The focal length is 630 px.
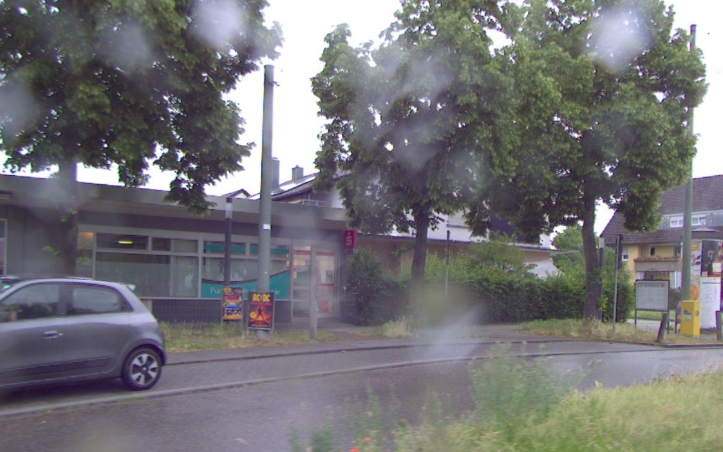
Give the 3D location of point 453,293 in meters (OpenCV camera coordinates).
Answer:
(3.61, 2.58, 24.97)

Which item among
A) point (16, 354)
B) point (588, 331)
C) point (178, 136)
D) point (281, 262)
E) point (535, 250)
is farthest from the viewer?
point (535, 250)

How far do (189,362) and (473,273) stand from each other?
1685cm

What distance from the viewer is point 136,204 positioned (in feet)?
61.7

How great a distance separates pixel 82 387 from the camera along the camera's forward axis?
8264 mm

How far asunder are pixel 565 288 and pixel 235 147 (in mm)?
18725

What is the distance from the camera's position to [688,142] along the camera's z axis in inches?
793

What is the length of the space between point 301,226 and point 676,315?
46.3 feet

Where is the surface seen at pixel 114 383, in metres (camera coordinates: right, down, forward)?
(-3.49, 2.12, 8.68)

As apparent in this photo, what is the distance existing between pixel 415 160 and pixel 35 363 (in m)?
11.3

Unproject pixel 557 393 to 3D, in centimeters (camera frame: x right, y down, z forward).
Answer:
(176, 145, 564)

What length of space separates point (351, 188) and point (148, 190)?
608 centimetres

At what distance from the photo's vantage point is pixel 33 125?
1363 cm

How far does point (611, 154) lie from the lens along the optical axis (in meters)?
19.6

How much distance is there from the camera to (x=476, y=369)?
508 centimetres

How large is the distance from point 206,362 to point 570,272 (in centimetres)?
2249

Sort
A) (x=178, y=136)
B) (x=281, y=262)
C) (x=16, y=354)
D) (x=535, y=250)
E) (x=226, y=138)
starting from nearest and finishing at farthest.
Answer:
(x=16, y=354), (x=178, y=136), (x=226, y=138), (x=281, y=262), (x=535, y=250)

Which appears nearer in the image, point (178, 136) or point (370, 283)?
point (178, 136)

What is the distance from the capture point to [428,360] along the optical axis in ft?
39.6

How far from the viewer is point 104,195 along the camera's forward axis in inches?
709

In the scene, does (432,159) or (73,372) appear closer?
(73,372)

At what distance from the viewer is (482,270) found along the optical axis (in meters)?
26.0

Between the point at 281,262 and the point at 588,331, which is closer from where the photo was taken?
the point at 588,331
